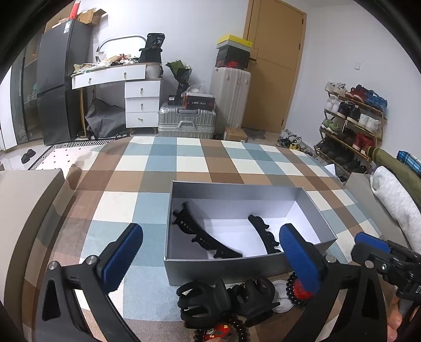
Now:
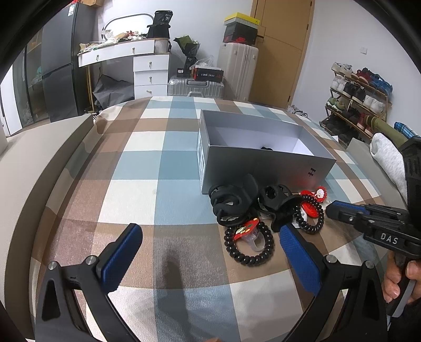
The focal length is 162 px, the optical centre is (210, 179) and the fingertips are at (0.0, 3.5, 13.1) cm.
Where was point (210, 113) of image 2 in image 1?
[181, 186]
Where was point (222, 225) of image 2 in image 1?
[191, 328]
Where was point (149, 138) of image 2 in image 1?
[120, 202]
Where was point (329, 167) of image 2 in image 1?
[329, 244]
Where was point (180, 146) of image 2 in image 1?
[151, 217]
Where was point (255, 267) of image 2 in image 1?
out of view
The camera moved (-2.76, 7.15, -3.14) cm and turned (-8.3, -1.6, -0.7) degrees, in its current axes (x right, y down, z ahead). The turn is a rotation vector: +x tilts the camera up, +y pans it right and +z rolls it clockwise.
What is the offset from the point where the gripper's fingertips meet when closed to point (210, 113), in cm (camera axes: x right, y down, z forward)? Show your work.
Match in image 1: (181, 186)
Lens distortion: too large to triangulate
Estimated depth ≈ 20.5 cm
Right of the camera ≈ 0.0 cm
Down from the camera ≈ -8.9 cm
From the fingertips = (right, down, depth) - fingertips = (0.0, -8.9, 20.5) - (0.0, 3.5, 13.1) = (0.0, -12.4, 7.4) cm
Would the fingertips close on that exact spot? no
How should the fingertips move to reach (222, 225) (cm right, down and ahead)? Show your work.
Match in image 1: (191, 328)
Lens distortion: too large to triangulate
Estimated depth ≈ 14.6 cm
Right of the camera ≈ 1.1 cm
Down from the camera ≈ 4.3 cm
From the fingertips = (right, down, depth) - fingertips = (1.1, 4.3, 14.6) - (0.0, 3.5, 13.1) = (1.1, 0.8, 1.5) cm
Would the fingertips close on that exact spot? maybe
